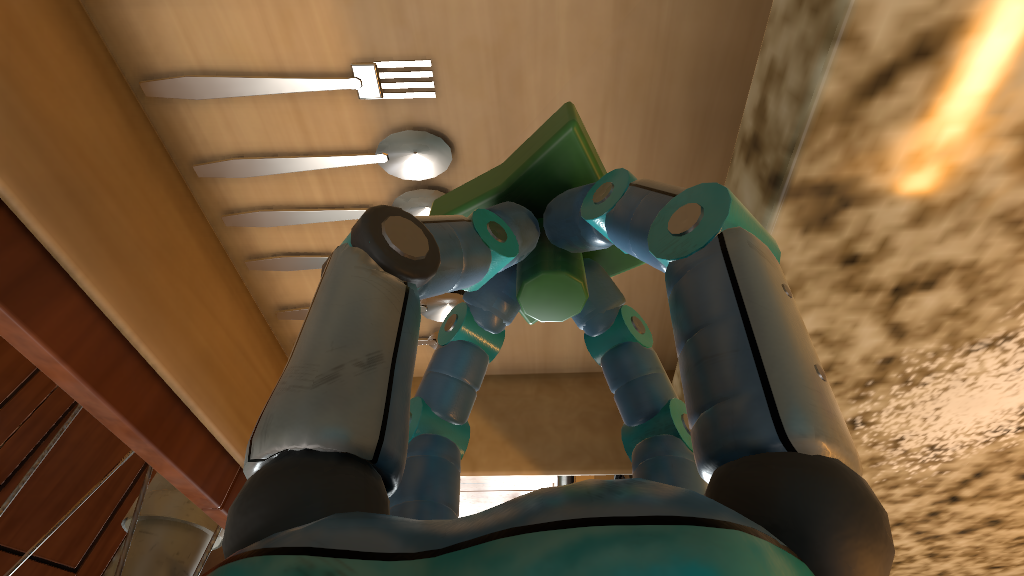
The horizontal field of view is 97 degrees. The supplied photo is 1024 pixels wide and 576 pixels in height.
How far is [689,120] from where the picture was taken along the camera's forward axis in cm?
31.2

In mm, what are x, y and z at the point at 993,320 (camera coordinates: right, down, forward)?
(179, 12, 170)

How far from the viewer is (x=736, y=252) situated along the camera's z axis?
0.062 metres

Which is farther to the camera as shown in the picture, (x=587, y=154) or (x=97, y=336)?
(x=97, y=336)

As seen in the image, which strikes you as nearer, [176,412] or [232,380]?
[176,412]

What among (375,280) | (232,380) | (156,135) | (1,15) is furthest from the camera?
(232,380)

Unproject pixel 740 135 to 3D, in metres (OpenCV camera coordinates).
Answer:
(0.080, -0.053, 0.160)

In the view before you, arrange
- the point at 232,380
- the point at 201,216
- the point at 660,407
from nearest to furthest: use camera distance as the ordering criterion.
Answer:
the point at 660,407 → the point at 201,216 → the point at 232,380

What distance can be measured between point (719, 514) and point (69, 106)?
0.375 meters

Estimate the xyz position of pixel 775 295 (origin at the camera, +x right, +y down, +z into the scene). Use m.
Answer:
(0.033, 0.001, 0.057)

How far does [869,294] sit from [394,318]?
0.175 metres

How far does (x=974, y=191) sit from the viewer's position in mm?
136

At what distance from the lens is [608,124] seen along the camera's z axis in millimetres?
315

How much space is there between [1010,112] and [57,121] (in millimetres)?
412

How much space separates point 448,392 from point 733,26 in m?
0.286

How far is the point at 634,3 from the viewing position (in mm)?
268

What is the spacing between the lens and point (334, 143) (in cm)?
32.8

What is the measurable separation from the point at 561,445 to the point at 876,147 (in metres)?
0.357

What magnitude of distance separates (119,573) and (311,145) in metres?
0.504

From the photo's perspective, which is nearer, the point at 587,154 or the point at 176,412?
the point at 587,154

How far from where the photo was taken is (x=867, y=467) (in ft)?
0.792

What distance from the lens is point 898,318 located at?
0.559 feet

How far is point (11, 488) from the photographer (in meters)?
1.131
